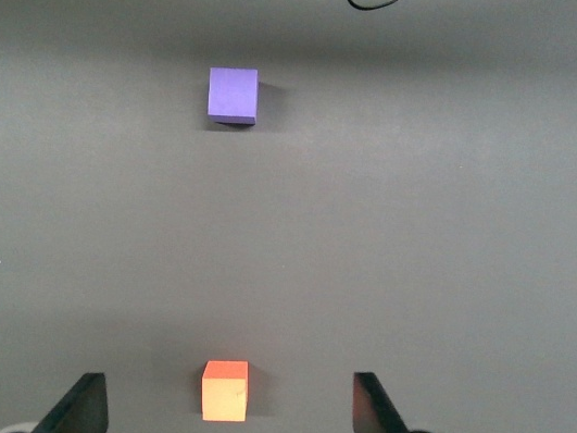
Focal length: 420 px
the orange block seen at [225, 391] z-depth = 57.9 cm
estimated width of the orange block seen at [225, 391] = 6.5 cm
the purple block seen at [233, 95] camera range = 53.2 cm
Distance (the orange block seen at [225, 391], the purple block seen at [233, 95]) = 39.5 cm
